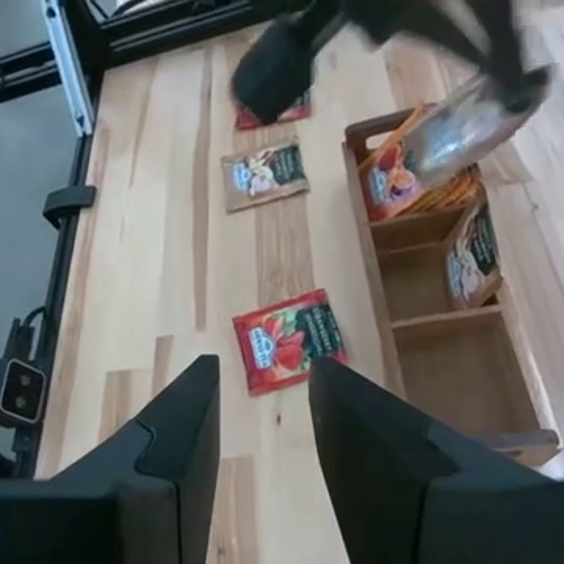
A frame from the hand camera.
> Project the fingertip-to-wooden tray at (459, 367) vector onto the approach axis: how long is it? Tell me briefly.
Around 194 mm forward.
> The wooden tray sits on which side of the fingers, left or right? Tell me briefly.
Easy: right.
